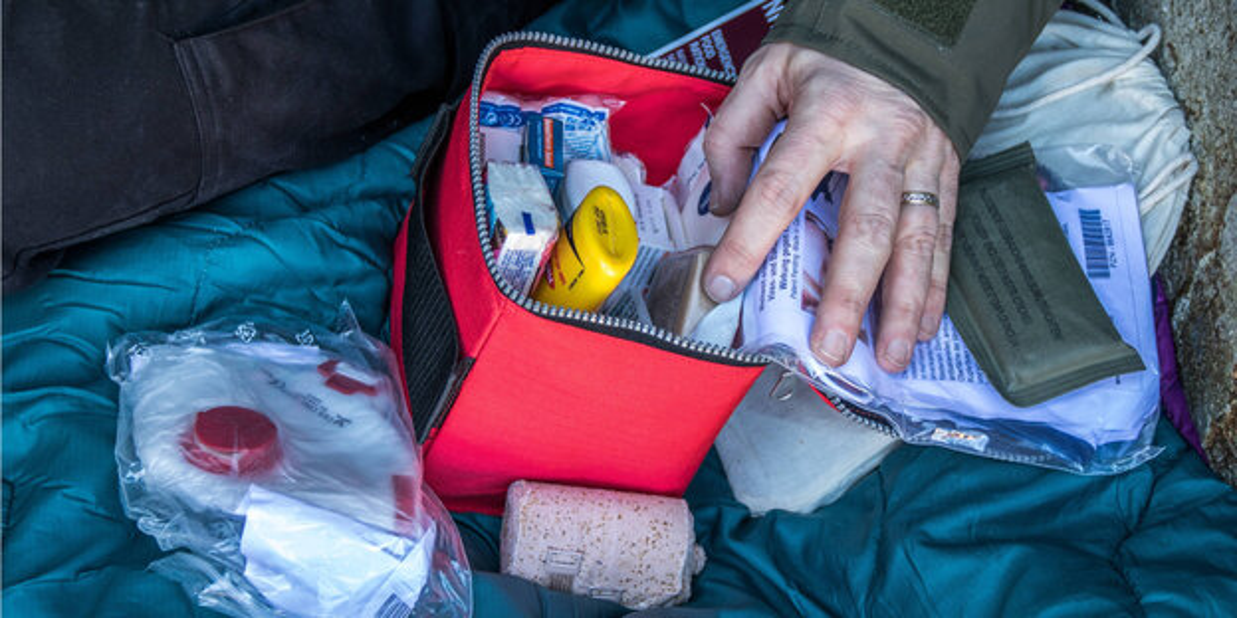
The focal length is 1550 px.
(1) What is the length of the olive green pouch @ (1025, 288) at its widest or tallest, whichever is longer? Roughly is fine. Don't use digits.
Solution: one hundred twenty-three millimetres
(2) Looking at the picture, what's the actual width of the yellow plastic item? Roughly is fine. Don't use digits.
Solution: thirty-six millimetres
(3) Does the plastic zip bag with supplies @ (946, 357) measure wider than 500 millimetres across? Answer yes or no.
Solution: no
